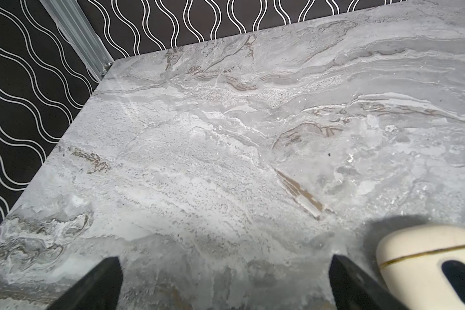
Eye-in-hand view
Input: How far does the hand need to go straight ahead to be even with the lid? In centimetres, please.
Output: About 2.1 centimetres, forward only.
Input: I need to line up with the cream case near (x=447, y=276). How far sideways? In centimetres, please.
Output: Estimate: 10.7 centimetres right.
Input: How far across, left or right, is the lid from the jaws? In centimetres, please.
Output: 10.5 centimetres right to line up with the lid.
